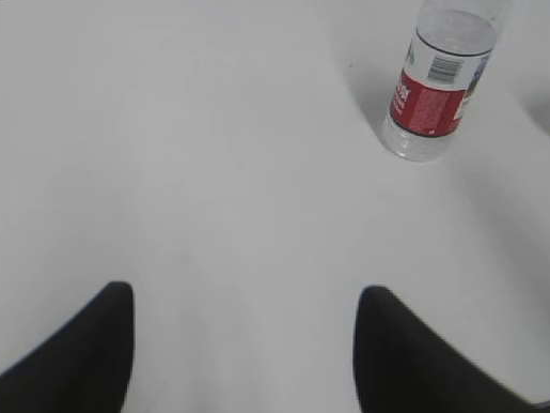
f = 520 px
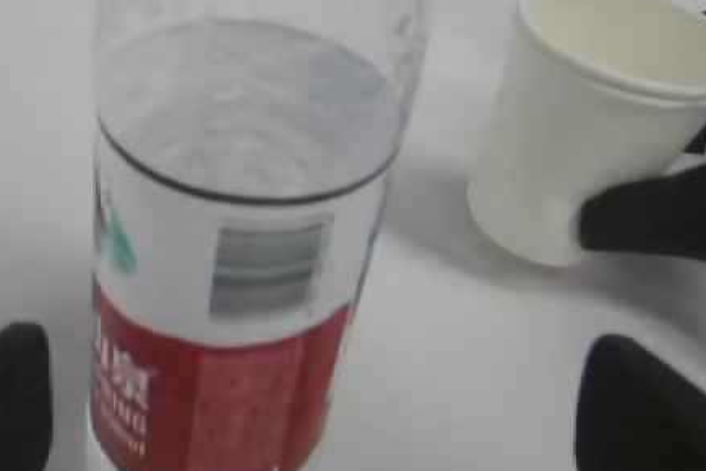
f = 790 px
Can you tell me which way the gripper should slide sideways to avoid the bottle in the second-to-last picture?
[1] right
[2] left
[2]
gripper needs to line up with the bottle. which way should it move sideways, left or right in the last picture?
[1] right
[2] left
[2]
